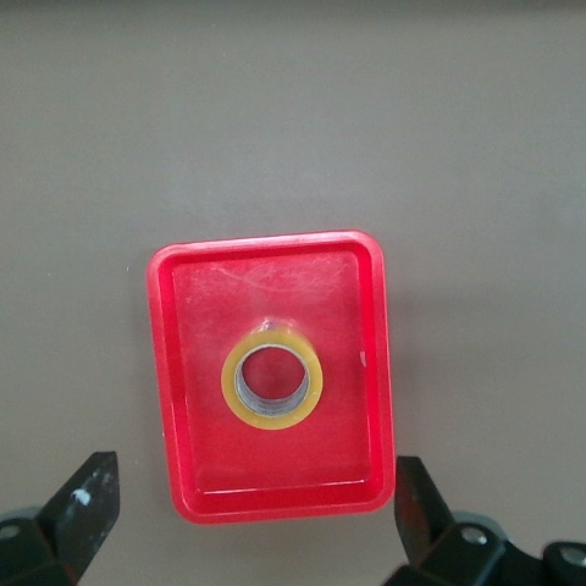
Horizontal alignment with the red tray near 329,464 requires moving which way, left or right? Reply in plain English.

It's right for the red tray near 329,464.

the depth at the tape near 263,414? Reply in plain English.

Approximately 52.4 cm.

